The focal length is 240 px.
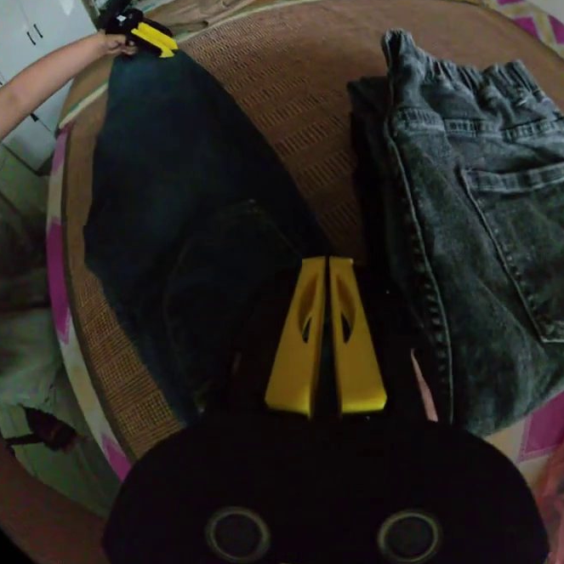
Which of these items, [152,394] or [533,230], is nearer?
[533,230]

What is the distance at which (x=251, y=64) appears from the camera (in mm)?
386

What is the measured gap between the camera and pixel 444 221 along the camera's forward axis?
6.12 inches

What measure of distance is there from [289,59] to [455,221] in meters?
0.482

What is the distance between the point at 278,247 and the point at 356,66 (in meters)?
0.409

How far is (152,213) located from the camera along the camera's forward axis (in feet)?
1.022

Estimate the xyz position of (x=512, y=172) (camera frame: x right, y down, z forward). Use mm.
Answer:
(220, -106, 150)

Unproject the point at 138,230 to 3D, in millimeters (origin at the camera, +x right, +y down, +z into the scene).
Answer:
(-201, -66, 308)

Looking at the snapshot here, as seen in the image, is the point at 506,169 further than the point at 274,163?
No

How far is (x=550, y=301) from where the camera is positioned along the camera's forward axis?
0.119 metres

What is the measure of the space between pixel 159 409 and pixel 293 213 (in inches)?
11.71

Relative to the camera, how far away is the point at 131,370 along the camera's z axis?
0.294m

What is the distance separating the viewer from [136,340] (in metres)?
0.287

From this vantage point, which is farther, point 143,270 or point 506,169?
point 143,270

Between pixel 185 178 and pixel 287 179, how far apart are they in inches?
5.92

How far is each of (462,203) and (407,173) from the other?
54 mm

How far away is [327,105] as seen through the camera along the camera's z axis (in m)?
0.331

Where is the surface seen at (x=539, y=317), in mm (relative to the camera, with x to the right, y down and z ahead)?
(203, 35, 123)

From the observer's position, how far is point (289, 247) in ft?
0.868

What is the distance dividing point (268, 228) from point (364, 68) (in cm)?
39.2

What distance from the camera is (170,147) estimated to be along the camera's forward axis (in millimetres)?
338
